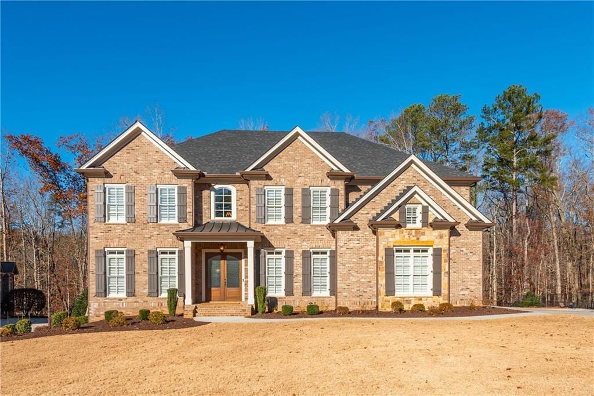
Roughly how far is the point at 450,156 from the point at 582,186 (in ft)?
34.4

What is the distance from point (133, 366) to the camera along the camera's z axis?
9.57m

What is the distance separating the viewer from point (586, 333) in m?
13.0

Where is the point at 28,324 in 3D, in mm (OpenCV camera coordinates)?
(-10353, 4902, 14438)

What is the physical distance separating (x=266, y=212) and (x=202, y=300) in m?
5.38

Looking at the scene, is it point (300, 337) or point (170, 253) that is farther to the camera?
point (170, 253)

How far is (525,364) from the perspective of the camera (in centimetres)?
934

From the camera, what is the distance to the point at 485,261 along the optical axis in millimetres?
33406

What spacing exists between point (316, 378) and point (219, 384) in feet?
6.95

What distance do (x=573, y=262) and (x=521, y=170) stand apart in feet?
31.6

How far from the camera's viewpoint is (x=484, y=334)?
41.8 feet

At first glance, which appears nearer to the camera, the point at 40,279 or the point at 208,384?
the point at 208,384

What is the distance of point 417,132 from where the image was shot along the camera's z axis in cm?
3575

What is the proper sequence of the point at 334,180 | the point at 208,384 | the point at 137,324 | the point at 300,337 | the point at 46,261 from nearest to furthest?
the point at 208,384 < the point at 300,337 < the point at 137,324 < the point at 334,180 < the point at 46,261

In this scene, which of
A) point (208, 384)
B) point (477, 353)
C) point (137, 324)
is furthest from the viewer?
point (137, 324)

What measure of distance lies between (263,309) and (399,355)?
8380 millimetres

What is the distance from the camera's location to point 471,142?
33875mm

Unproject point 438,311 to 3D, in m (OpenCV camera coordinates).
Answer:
(6.33, 5.08, 16.70)

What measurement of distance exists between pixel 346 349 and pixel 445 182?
1133 centimetres

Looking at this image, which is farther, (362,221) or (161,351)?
(362,221)

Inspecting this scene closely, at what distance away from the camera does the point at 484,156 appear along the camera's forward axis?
33.0 meters

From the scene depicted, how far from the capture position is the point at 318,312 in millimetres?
17172

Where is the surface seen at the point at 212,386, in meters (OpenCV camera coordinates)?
(-1.79, 3.99, 7.93)
